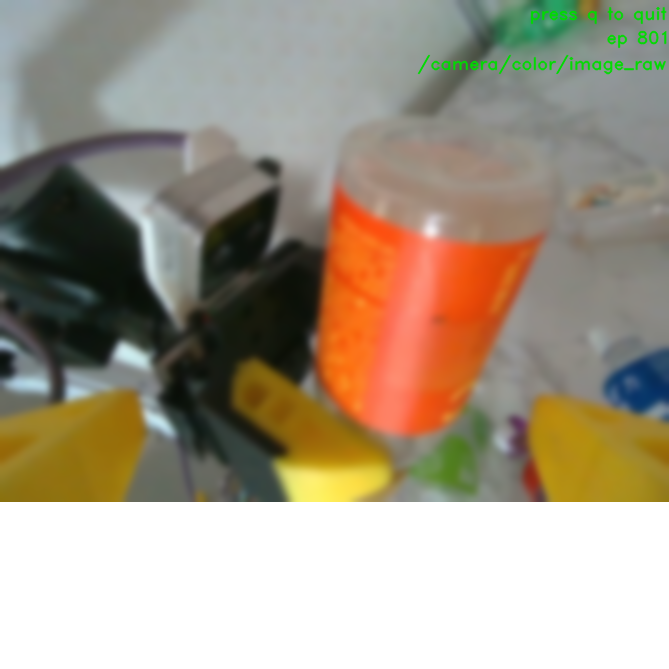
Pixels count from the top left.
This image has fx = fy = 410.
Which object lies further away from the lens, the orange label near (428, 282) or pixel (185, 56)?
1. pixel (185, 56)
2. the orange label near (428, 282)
1. pixel (185, 56)

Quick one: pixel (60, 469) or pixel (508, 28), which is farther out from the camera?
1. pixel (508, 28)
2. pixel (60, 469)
1. pixel (508, 28)

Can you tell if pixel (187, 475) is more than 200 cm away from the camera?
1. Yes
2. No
2. No

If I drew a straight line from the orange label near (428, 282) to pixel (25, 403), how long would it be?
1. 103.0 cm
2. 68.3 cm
2. 68.3 cm

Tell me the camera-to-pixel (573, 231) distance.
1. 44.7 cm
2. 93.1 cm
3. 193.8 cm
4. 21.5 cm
1. 44.7 cm

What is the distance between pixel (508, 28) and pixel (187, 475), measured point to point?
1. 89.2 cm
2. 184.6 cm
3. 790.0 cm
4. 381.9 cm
1. 89.2 cm

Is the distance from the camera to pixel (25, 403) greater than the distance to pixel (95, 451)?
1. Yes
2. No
1. Yes

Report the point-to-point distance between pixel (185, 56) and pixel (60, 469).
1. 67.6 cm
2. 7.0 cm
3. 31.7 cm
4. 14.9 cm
1. 67.6 cm

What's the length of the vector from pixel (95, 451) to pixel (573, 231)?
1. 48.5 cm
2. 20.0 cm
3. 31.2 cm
1. 48.5 cm

